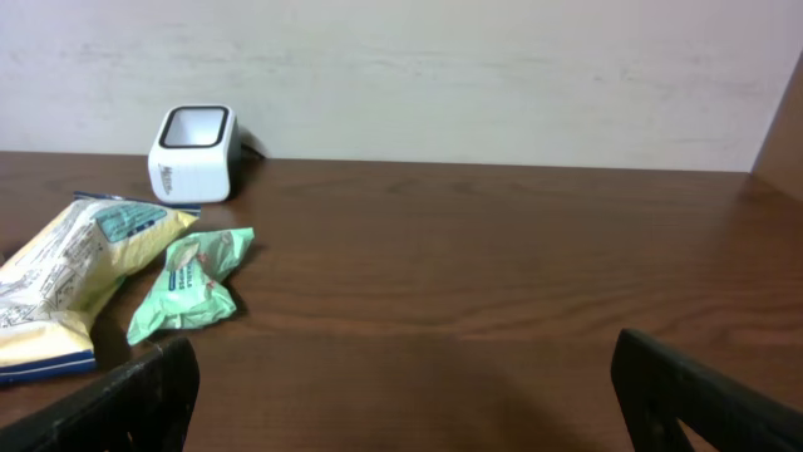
[INFO] the snack bag at (188, 301) fingertip range: 26.0cm
